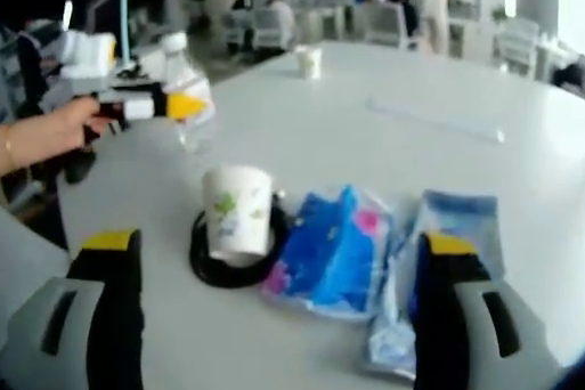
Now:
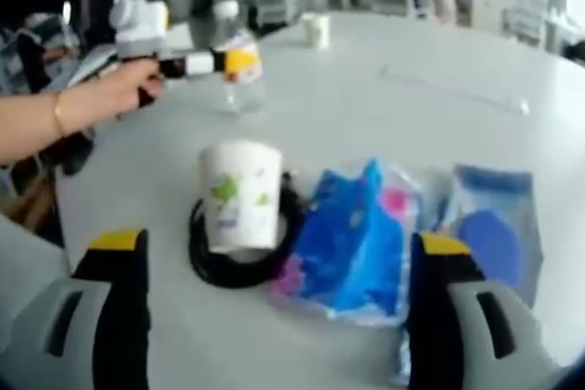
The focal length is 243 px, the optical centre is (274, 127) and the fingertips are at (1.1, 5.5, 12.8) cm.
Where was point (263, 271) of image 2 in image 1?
[254, 275]
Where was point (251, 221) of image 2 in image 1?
[246, 231]
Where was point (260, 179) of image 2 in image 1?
[255, 197]
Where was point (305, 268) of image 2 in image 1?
[289, 272]
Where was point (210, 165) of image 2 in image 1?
[213, 184]
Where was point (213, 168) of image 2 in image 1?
[216, 186]
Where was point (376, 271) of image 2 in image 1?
[349, 277]
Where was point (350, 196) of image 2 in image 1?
[329, 215]
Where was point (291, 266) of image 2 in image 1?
[277, 270]
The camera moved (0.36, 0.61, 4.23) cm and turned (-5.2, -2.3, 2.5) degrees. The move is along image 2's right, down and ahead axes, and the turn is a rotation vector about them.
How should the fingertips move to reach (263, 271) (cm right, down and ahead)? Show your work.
Same point in image 1: (254, 275)
Lens distortion: too large to triangulate
Estimated depth ≈ 17.1 cm
Right of the camera ≈ -0.9 cm
Down from the camera ≈ 11.6 cm
From the fingertips = (right, down, depth) − fingertips = (-0.9, 11.6, 17.1) − (1.1, 5.5, 12.8) = (-2.0, 6.1, 4.3) cm
Between the fingers? no
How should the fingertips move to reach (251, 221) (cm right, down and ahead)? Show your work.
Same point in image 1: (246, 231)
Lens distortion: too large to triangulate
Estimated depth ≈ 16.2 cm
Right of the camera ≈ -1.7 cm
Down from the camera ≈ 6.6 cm
From the fingertips = (right, down, depth) − fingertips = (-1.7, 6.6, 16.2) − (1.1, 5.5, 12.8) = (-2.8, 1.1, 3.4) cm
Between the fingers? no
